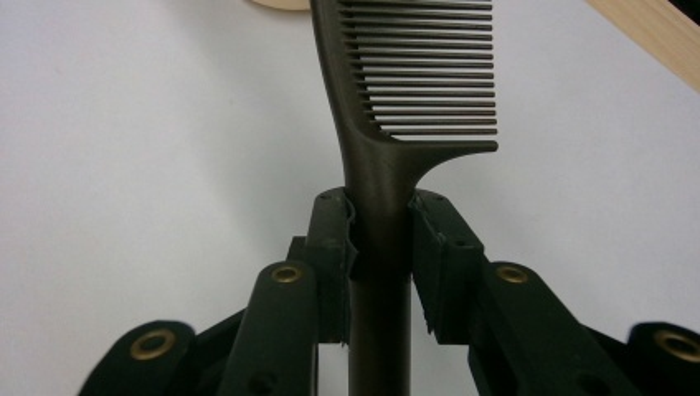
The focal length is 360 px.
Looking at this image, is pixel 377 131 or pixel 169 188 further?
pixel 169 188

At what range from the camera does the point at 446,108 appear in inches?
3.32

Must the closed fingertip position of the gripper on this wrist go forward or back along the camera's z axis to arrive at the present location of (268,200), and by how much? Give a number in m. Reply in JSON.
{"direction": "forward", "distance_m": 0.063}

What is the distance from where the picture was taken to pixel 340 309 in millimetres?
71

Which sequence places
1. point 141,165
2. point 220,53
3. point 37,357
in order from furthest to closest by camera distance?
point 220,53 > point 141,165 > point 37,357

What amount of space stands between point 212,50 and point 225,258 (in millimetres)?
118

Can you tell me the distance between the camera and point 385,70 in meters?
0.082

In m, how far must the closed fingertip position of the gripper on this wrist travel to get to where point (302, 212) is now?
0.070

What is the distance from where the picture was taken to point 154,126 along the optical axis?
0.182 metres

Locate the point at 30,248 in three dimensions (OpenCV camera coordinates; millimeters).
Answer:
(-141, 23, 157)

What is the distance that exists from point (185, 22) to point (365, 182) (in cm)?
18.5

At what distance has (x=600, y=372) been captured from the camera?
4.5 cm

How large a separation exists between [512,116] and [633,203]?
81 mm

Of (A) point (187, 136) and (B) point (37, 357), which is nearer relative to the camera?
(B) point (37, 357)

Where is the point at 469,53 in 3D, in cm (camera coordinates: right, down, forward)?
(2.8, -3.4, 8.4)

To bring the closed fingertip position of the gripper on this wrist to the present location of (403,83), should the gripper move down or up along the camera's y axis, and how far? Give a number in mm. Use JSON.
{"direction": "up", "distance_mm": 33}

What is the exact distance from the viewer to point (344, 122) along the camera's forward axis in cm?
8.0

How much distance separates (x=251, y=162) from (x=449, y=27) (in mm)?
124

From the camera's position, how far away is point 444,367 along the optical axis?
159 millimetres

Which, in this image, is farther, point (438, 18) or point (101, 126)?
point (101, 126)

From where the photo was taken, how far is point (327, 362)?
6.05 inches

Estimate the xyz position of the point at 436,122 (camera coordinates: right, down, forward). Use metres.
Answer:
(0.020, -0.017, 0.084)

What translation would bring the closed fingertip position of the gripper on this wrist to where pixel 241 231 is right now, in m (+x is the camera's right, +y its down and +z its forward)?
(-0.060, 0.010, 0.057)

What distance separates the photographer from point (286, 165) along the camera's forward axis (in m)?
0.182

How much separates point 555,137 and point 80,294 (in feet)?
0.825

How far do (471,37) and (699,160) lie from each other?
0.718 feet

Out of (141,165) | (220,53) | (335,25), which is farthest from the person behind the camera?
(220,53)
